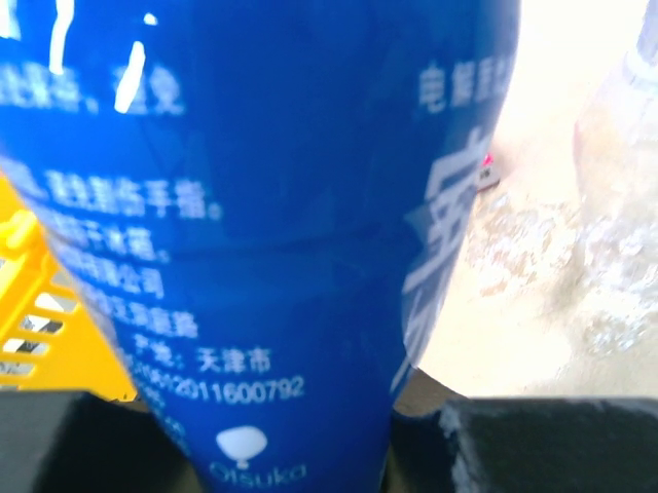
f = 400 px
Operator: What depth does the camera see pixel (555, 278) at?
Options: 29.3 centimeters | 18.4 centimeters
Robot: 29.3 centimeters
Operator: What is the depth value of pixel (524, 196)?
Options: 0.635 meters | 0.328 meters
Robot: 0.328 meters
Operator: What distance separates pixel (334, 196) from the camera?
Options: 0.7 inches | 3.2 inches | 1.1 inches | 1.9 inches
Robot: 1.9 inches
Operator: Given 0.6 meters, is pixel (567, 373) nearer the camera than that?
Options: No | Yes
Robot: Yes
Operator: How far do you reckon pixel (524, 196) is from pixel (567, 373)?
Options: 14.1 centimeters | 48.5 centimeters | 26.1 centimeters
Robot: 14.1 centimeters
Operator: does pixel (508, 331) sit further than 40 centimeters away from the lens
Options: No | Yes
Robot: No
